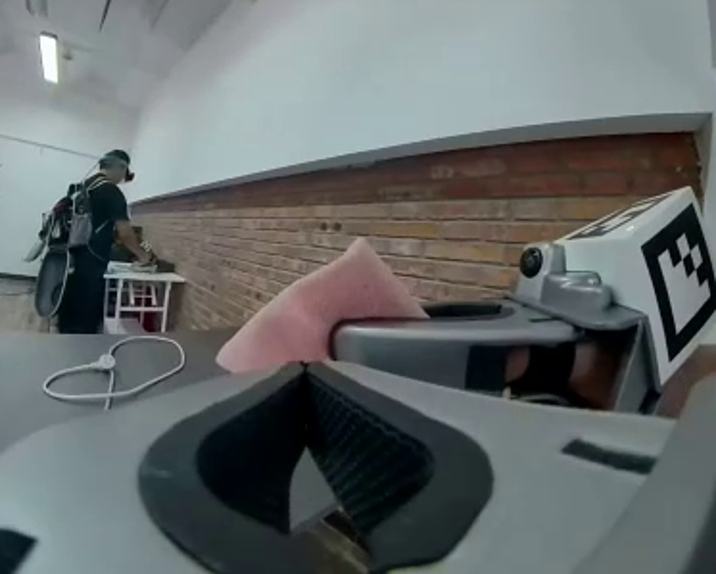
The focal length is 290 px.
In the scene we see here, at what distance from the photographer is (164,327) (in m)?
2.045

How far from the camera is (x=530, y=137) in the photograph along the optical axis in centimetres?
62.8

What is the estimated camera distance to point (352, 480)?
0.301ft

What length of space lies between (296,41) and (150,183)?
2.467 meters

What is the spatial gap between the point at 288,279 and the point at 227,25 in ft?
7.002

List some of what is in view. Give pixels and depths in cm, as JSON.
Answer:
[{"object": "cloth", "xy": [325, 302], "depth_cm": 13.8}]

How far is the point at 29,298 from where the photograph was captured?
2.329 m

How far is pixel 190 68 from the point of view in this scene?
1941 millimetres

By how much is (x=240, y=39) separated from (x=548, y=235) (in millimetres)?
2089

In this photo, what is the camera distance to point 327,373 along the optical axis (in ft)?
0.355

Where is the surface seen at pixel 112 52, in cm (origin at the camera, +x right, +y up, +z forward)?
(-285.6, 269.7, 190.4)

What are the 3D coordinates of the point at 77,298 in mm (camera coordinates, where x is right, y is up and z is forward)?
(-1906, -190, 1468)

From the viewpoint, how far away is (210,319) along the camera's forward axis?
1.750m

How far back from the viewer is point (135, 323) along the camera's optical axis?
2.010 meters

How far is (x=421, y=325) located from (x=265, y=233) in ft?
4.503

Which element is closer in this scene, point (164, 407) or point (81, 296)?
point (164, 407)

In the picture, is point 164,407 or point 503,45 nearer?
point 164,407

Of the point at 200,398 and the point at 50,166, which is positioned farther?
the point at 50,166
